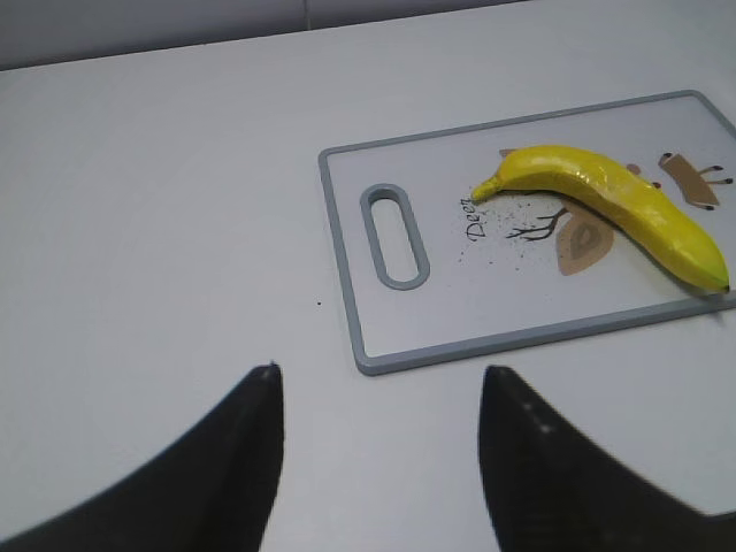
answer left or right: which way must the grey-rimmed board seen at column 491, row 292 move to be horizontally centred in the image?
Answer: left
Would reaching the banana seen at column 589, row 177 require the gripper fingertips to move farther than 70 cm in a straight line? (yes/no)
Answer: no
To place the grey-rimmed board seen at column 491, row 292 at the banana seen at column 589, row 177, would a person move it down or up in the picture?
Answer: up
